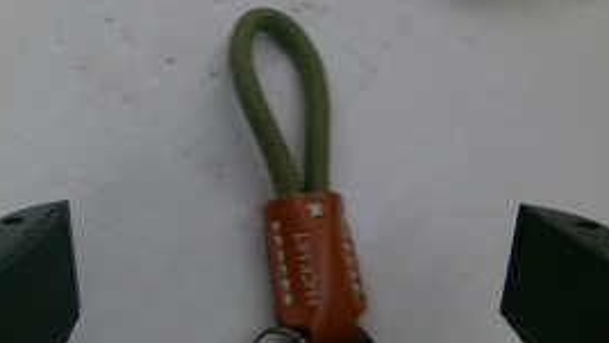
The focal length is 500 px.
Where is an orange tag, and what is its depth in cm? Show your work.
Pixel: (316, 278)
Opposite edges: (271, 275), (357, 265)
Size in pixels = √((357 - 271)² + (275 - 265)²) = 87 px
Real size ≈ 2.3 cm
Distance from the camera = focal length · real size / size in pixels = 500 · 2.3 / 87 = 13.2 cm
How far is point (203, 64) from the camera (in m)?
0.158
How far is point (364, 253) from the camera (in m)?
0.141
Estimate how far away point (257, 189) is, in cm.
14.5
